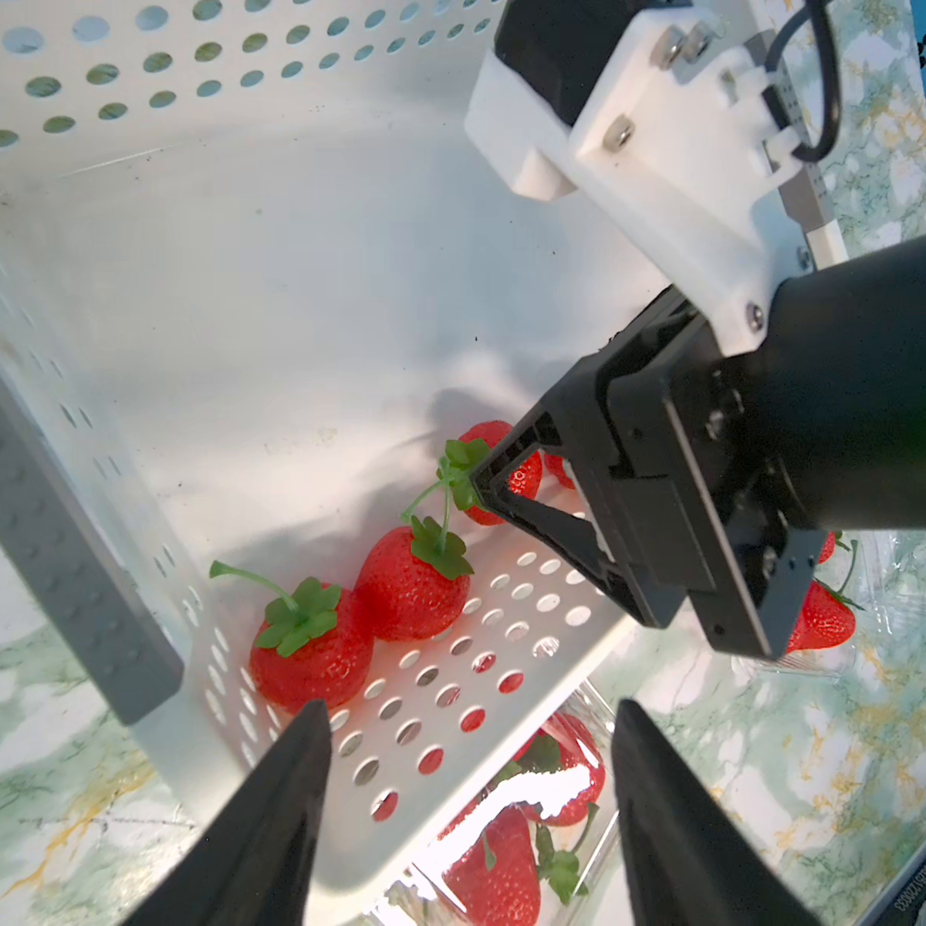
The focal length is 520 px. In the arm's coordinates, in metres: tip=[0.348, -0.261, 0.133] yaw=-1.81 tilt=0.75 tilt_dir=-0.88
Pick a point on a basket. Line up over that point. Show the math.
Basket: pixel (258, 280)
Going straight down, the gripper lands at: (331, 629)
Offset right in the image ≈ -0.023 m
Offset up in the image ≈ 0.117 m
Image right, in the arm's axes = (cos(yaw), sin(yaw)) = (cos(-1.81), sin(-1.81)) = (-0.237, -0.972)
Image up, in the arm's axes = (-sin(yaw), cos(yaw)) = (0.972, -0.237)
Move = offset right · image right + offset up · image up = -0.023 · (-0.237, -0.972) + 0.117 · (0.972, -0.237) = (0.119, -0.005) m
Target = tip + move = (0.348, -0.261) + (0.119, -0.005) = (0.467, -0.266) m
Distance to move = √(0.119² + (-0.005)²) = 0.119 m
Already lined up (within 0.02 m)? 0.119 ≥ 0.02, so no
